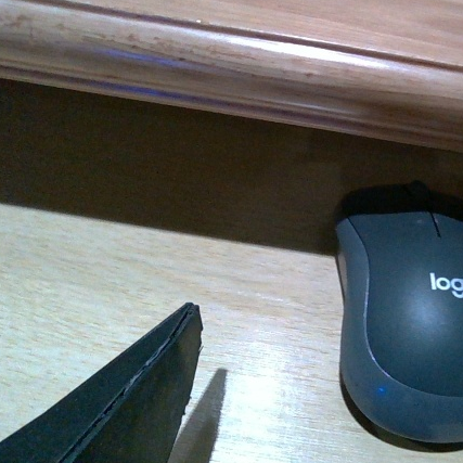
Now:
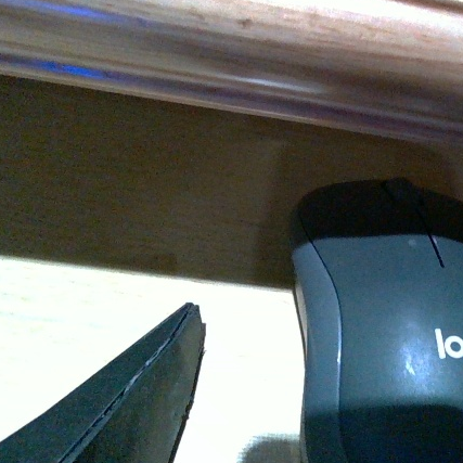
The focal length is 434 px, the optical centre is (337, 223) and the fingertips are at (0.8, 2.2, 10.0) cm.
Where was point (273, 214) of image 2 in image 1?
[322, 205]
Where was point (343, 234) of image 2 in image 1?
[370, 212]
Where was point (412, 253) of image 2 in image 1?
[417, 230]
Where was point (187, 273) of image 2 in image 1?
[259, 243]
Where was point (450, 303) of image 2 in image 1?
[442, 257]
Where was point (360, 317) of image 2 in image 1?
[382, 263]
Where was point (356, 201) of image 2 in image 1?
[383, 194]
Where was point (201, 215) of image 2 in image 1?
[269, 203]
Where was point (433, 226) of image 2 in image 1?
[434, 207]
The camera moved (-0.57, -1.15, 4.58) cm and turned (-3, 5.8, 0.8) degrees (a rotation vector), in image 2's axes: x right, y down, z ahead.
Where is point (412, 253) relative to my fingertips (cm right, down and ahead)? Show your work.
Match in image 1: (417, 230)
Lens distortion: small
With the camera's turn undone = (417, 230) rotated by (3, -5.8, -0.8) degrees = (372, 207)
Disparity in y = 207 - 253 = -46 px
Pixels from centre = 207 - 223 = -16 px
Depth = (focal length × move down - pixels from centre × move ahead) / disparity = (434 × (-1.15) - (-16) × 4.58) / (-46) = (-499.1 - (-73.28)) / (-46) = -425.82 / (-46) = 9.3 cm
Right of the camera = (x - centre x) × depth / focal length = (412 - 337) × 9.3 / 434 = 1.6 cm
Down from the camera = (y - centre y) × depth / focal length = (253 - 223) × 9.3 / 434 = 0.6 cm
From the fingertips = (right, down, depth) - fingertips = (1.6, 0.6, 9.3) - (0.8, 2.2, 10.0) = (0.8, -1.6, -0.7) cm
Between the fingers? maybe
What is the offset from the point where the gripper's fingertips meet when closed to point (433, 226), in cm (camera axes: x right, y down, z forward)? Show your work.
Match in image 1: (434, 207)
Lens distortion: small
With the camera's turn undone = (434, 207) rotated by (3, -5.8, -0.8) degrees = (389, 184)
Disparity in x = 389 - 433 = -44 px
Pixels from centre = 389 - 337 = 52 px
Depth = (focal length × move right - pixels from centre × move ahead) / disparity = (434 × (-0.57) - 52 × 4.58) / (-44) = (-247.38 - 238.16) / (-44) = -485.54 / (-44) = 11.0 cm
Right of the camera = (x - centre x) × depth / focal length = (433 - 337) × 11.0 / 434 = 2.4 cm
Down from the camera = (y - centre y) × depth / focal length = (226 - 223) × 11.0 / 434 = 0.1 cm
From the fingertips = (right, down, depth) - fingertips = (2.4, 0.1, 11.0) - (0.8, 2.2, 10.0) = (1.6, -2.1, 1.0) cm
Between the fingers? no
